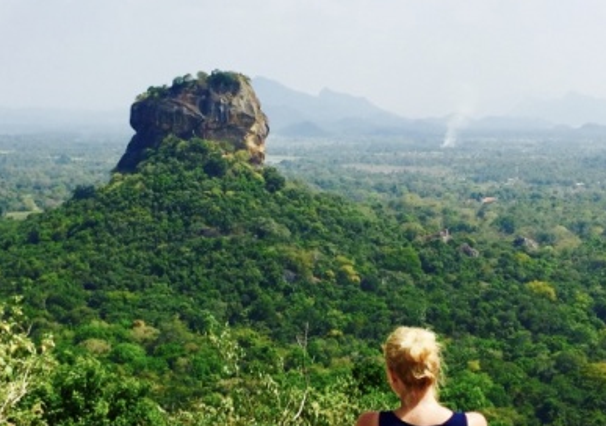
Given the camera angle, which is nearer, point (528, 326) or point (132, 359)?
point (132, 359)

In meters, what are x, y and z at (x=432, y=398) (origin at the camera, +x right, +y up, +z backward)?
(0.76, -1.08, -4.52)

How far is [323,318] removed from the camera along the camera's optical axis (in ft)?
163

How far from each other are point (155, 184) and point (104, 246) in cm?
956

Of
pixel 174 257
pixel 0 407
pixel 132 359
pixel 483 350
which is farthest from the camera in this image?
pixel 174 257

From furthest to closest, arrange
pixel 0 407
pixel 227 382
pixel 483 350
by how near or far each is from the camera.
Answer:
pixel 483 350 > pixel 227 382 > pixel 0 407

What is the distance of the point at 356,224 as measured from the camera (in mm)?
71370

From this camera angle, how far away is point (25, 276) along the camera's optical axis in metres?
53.7

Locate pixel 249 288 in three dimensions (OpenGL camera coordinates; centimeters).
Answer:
(-370, -532, -5426)

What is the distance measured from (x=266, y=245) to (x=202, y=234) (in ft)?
17.0

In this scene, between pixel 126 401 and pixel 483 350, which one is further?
pixel 483 350

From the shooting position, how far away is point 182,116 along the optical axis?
72.6m

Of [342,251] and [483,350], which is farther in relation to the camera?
[342,251]

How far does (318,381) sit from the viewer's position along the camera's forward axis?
3296cm

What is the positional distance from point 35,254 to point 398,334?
5676 centimetres

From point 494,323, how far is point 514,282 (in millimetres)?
10579

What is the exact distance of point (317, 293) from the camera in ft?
180

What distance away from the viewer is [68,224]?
61509 mm

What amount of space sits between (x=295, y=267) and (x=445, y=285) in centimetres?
1243

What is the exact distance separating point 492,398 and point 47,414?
23844 millimetres

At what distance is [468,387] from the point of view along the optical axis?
37.7 meters

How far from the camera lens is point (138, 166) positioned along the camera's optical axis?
71.9 m

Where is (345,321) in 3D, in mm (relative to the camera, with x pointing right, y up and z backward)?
(2735, -7014, -49857)
